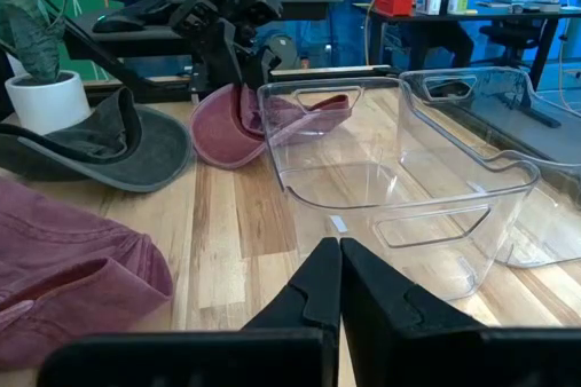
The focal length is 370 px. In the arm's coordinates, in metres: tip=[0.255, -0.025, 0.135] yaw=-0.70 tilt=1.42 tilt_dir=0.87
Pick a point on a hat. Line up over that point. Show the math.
Hat: pixel (124, 149)
Where the gripper would land: below the image
Gap right in the image ≈ -0.244 m
Gap up in the image ≈ 0.347 m
Image right, in the arm's axes = (cos(yaw), sin(yaw)) = (cos(-0.70), sin(-0.70)) = (0.765, -0.644)
Image up, in the arm's axes = (-sin(yaw), cos(yaw)) = (0.644, 0.765)
Move = gap right * image right + gap up * image up = -0.244 * (0.765, -0.644) + 0.347 * (0.644, 0.765) = (0.037, 0.423) m
Target = tip + move = (0.255, -0.025) + (0.037, 0.423) = (0.292, 0.398) m
Distance to move = sqrt(0.037^2 + 0.423^2) = 0.425 m
Already lined up (within 0.02 m)? 0.425 >= 0.02, so no
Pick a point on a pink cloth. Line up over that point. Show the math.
Pink cloth: pixel (50, 277)
Where the gripper would land: below the image
Gap right in the image ≈ -0.175 m
Gap up in the image ≈ 0.089 m
Image right, in the arm's axes = (cos(yaw), sin(yaw)) = (cos(-0.70), sin(-0.70)) = (0.765, -0.644)
Image up, in the arm's axes = (-sin(yaw), cos(yaw)) = (0.644, 0.765)
Move = gap right * image right + gap up * image up = -0.175 * (0.765, -0.644) + 0.089 * (0.644, 0.765) = (-0.077, 0.181) m
Target = tip + move = (0.255, -0.025) + (-0.077, 0.181) = (0.178, 0.156) m
Distance to move = sqrt((-0.077)^2 + 0.181^2) = 0.197 m
Already lined up (within 0.02 m)? 0.197 >= 0.02, so no
